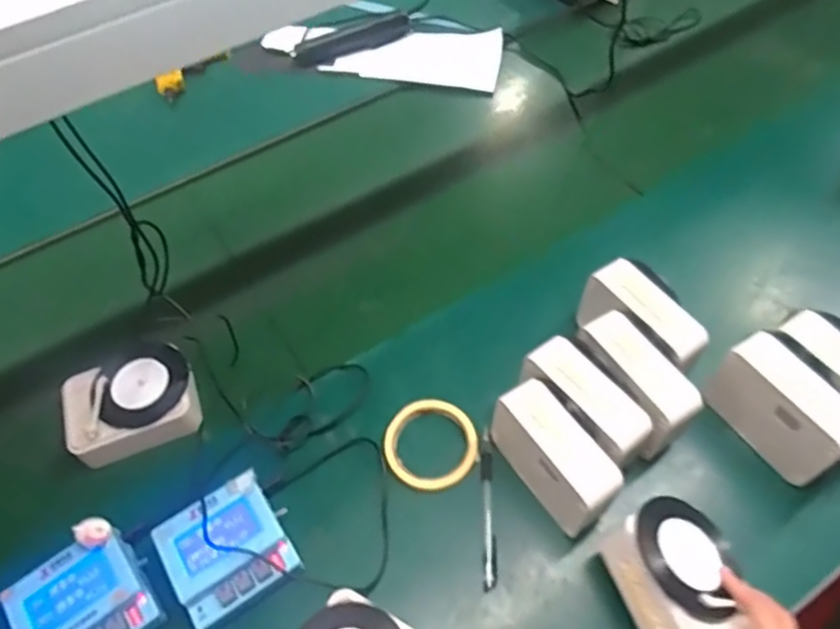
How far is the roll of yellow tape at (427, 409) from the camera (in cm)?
66.1
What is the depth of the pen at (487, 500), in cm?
62.4
